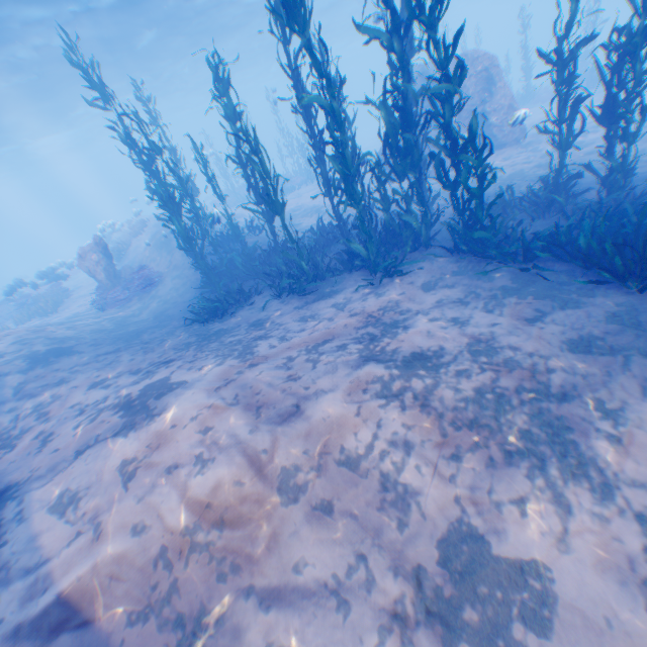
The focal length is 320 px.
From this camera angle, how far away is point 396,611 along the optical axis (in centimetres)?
331

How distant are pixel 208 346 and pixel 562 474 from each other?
6.77 metres

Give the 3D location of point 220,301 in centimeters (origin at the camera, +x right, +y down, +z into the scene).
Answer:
(-313, -66, 988)

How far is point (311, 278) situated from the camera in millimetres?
9727

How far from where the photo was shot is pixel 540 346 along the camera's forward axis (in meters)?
5.03

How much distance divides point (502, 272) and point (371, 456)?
5.18 meters

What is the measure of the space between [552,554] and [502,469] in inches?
33.6

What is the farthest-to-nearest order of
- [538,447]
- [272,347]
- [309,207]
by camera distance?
[309,207], [272,347], [538,447]

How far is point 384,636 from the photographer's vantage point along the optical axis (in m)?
3.22

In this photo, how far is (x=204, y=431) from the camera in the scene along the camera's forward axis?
14.9ft

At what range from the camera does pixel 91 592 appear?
3.57m

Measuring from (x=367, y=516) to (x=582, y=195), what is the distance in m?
10.0

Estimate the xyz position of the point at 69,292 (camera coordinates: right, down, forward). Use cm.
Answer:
(-1622, -197, 2064)

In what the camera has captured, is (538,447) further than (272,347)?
No

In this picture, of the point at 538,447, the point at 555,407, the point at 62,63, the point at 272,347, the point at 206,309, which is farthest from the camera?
the point at 62,63

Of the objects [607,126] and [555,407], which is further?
[607,126]

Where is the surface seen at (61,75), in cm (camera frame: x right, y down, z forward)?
(-1915, -1811, 2361)

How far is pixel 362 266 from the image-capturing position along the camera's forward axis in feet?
31.0

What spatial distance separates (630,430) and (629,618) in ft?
6.27

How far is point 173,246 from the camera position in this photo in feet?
51.8

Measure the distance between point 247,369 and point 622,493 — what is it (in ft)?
16.9

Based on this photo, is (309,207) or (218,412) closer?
(218,412)

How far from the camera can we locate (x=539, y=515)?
353cm
